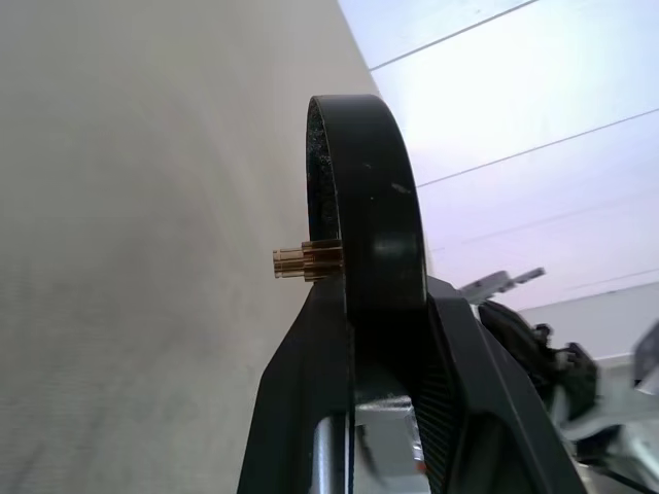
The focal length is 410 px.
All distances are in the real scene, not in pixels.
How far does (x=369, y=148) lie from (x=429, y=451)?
55mm

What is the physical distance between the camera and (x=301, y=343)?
0.07 m

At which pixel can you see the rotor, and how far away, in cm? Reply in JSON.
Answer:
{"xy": [366, 197], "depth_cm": 7.1}

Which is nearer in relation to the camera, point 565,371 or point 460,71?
point 565,371

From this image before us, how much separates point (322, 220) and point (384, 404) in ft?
0.28

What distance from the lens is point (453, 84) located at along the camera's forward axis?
701 mm

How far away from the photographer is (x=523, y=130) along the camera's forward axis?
804mm

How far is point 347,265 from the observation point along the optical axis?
0.231 ft

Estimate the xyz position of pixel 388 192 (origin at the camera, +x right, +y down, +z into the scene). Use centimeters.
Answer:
(1.1, -1.0, 7.2)

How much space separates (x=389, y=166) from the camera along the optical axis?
0.244 feet

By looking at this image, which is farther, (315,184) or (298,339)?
(315,184)

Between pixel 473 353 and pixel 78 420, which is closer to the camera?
pixel 473 353

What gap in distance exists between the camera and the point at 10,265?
0.09 meters

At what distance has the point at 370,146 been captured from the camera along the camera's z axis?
76 mm

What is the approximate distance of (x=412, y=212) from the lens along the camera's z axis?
0.07 m

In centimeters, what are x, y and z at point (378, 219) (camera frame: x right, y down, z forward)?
(0.9, -0.5, 7.1)

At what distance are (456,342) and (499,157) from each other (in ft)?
2.94
